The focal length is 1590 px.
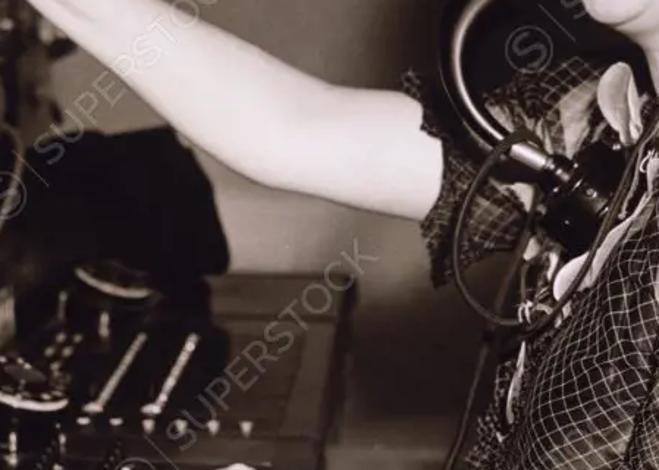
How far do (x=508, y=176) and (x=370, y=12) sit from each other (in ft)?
2.90

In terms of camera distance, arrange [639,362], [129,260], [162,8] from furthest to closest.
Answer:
[129,260] → [162,8] → [639,362]

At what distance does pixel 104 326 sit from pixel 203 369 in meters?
0.22

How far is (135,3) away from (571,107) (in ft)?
1.56

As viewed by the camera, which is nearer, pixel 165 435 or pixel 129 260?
pixel 165 435

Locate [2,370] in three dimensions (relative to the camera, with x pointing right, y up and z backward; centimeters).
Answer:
(-35, -14, -167)

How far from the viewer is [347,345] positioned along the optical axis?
2.47 meters

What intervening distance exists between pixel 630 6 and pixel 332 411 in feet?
2.27

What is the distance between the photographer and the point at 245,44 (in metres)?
1.67

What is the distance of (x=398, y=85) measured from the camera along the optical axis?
2462mm

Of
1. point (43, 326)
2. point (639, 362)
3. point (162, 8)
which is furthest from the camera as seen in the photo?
point (43, 326)

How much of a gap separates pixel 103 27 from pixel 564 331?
514 millimetres

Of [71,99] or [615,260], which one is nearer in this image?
[615,260]

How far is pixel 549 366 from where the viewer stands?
137 centimetres

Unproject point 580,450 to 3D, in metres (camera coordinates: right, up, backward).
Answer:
(0.20, -0.17, -1.31)

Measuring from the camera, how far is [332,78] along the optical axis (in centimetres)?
253

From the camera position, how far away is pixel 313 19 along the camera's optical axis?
251 centimetres

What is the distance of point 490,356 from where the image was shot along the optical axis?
106 inches

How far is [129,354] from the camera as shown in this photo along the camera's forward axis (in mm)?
1947

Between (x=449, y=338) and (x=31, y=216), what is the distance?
72 cm

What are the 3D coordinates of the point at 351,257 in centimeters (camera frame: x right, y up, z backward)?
(4, -4, -260)

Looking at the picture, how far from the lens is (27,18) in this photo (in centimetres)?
238

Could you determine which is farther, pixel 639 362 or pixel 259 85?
pixel 259 85
